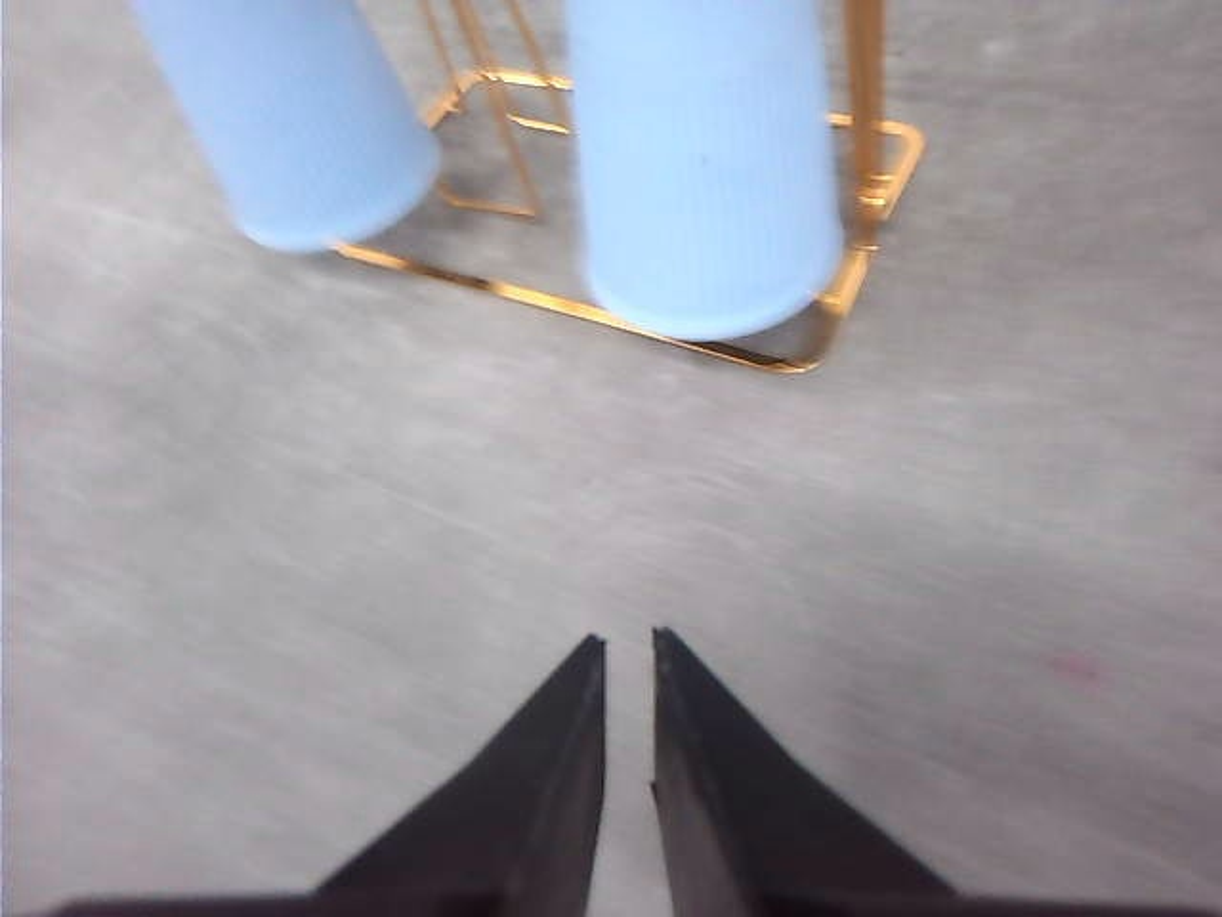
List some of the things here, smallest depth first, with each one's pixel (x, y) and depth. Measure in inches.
light blue cup: [707, 172], 9.0 in
light blue cup: [312, 140], 11.7 in
gold wire rack: [884, 153], 13.7 in

